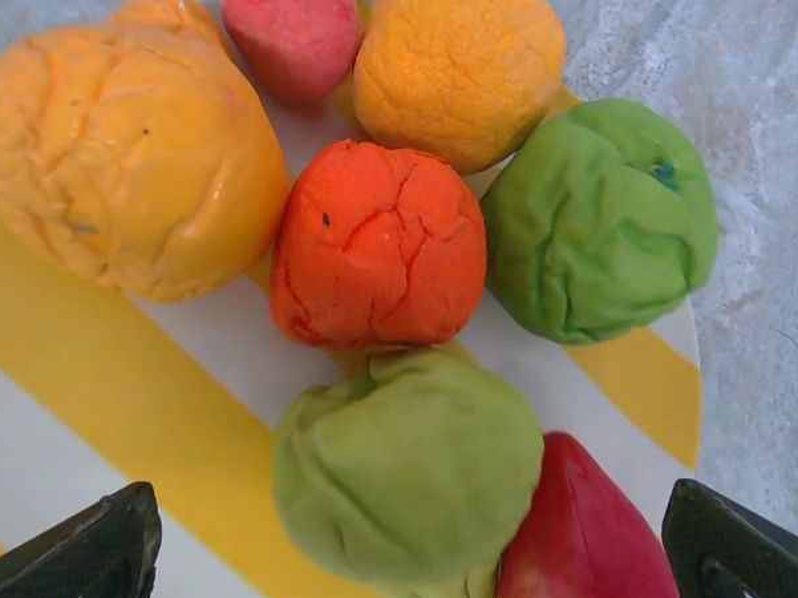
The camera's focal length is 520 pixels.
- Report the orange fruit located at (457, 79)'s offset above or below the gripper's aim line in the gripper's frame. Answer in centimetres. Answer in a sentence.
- The TCP, moving up or down in the gripper's frame to center on the orange fruit located at (457, 79), needs to go 7.0 centimetres up.
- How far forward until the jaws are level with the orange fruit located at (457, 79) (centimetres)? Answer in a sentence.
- Measured along the approach axis, the fingertips are short of the orange fruit located at (457, 79) by 7.9 centimetres.
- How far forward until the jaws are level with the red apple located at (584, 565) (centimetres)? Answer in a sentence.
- Measured along the approach axis, the fingertips are short of the red apple located at (584, 565) by 2.0 centimetres.
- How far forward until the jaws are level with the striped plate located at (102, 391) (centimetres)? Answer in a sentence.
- Measured along the approach axis, the fingertips are short of the striped plate located at (102, 391) by 4.7 centimetres.
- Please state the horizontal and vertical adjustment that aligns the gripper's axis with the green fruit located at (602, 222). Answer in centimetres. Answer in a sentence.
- To line the gripper up with the green fruit located at (602, 222) in its own frame, it should move 4.9 centimetres to the right and 3.7 centimetres up.
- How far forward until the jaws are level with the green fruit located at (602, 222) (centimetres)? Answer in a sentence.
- Measured along the approach axis, the fingertips are short of the green fruit located at (602, 222) by 6.3 centimetres.
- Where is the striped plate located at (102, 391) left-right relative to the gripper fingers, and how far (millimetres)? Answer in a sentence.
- Compared with the fingertips, the striped plate located at (102, 391) sits off to the side by 85 millimetres to the left.
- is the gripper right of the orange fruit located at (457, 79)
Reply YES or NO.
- NO.
